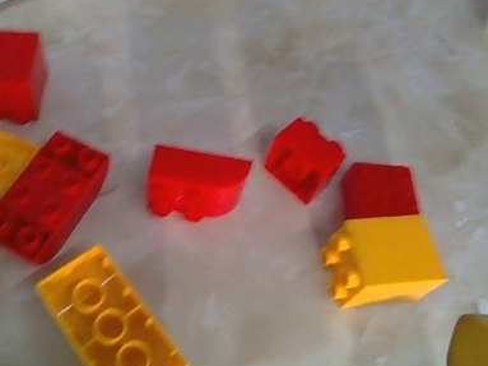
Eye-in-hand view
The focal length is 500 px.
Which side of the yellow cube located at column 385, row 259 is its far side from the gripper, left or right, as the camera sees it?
Right.
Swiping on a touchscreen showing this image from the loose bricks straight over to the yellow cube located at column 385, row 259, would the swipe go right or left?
Right.
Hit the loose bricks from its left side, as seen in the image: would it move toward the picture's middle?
Yes.
